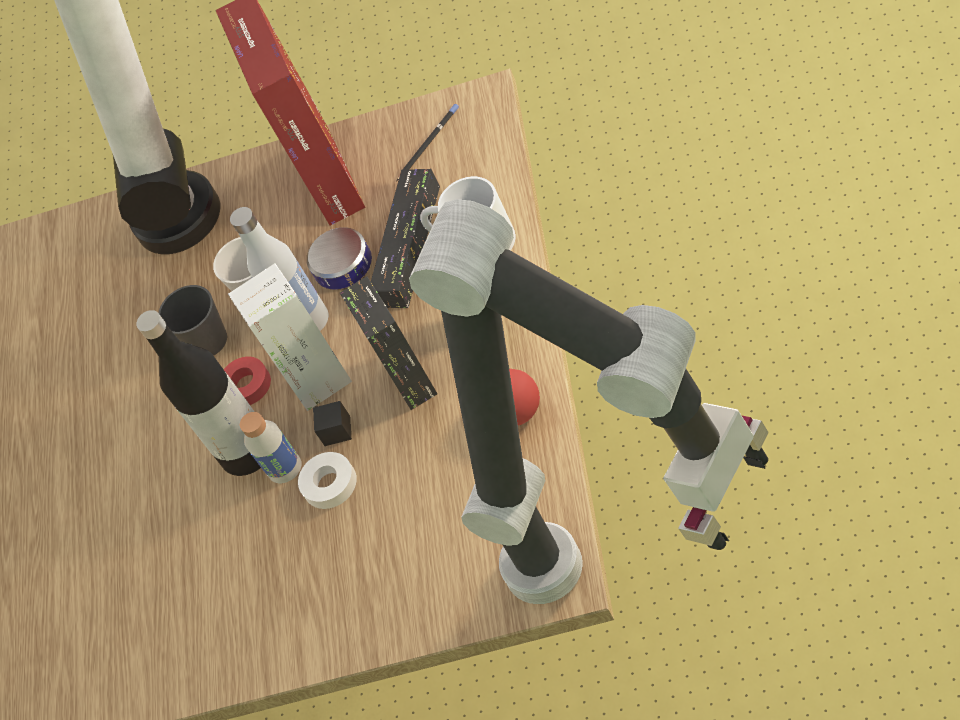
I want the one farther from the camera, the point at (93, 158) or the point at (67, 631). the point at (93, 158)
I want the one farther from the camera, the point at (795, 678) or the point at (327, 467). the point at (795, 678)
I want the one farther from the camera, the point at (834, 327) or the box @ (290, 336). the point at (834, 327)
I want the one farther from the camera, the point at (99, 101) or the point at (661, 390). the point at (99, 101)
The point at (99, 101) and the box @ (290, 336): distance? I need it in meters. 0.43 m
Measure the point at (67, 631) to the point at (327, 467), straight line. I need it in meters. 0.39 m
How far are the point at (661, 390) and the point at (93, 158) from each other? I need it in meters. 2.40 m
